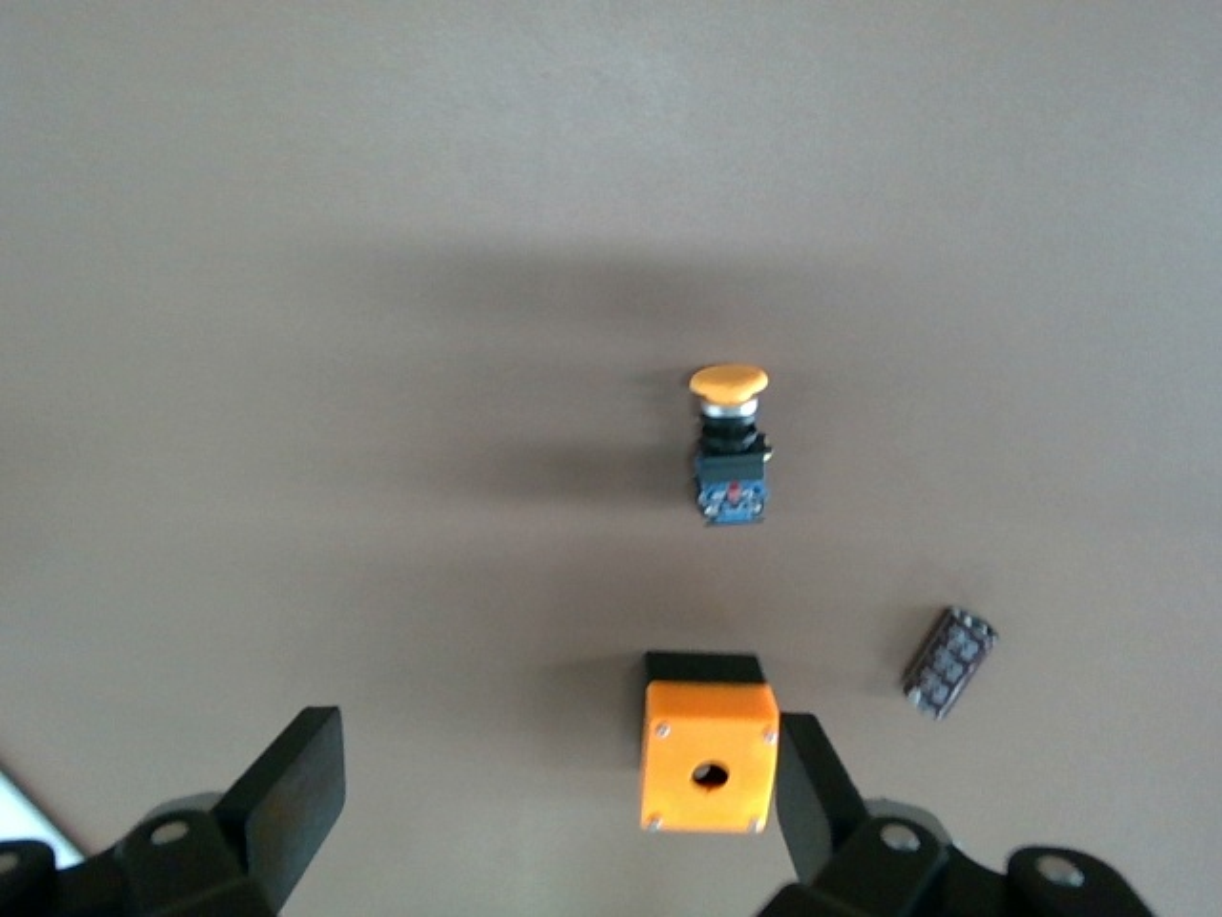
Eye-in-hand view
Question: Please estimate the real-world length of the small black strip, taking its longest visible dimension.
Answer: 6.4 centimeters

